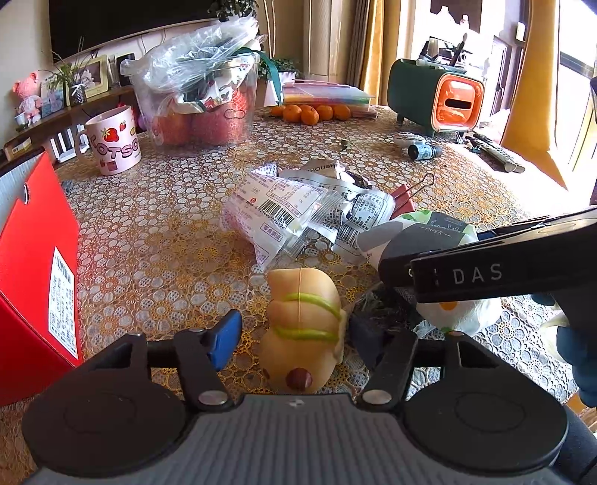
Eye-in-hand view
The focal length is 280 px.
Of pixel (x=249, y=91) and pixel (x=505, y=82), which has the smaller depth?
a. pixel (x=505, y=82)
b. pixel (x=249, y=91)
b.
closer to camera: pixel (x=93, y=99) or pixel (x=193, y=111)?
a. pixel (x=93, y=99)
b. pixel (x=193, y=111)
b.
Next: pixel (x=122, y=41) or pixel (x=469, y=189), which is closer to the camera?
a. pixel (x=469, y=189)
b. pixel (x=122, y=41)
a.
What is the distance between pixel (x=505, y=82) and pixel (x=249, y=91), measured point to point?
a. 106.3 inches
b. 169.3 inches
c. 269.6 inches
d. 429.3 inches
a.
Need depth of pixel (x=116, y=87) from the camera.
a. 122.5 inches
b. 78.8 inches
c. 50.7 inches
c.
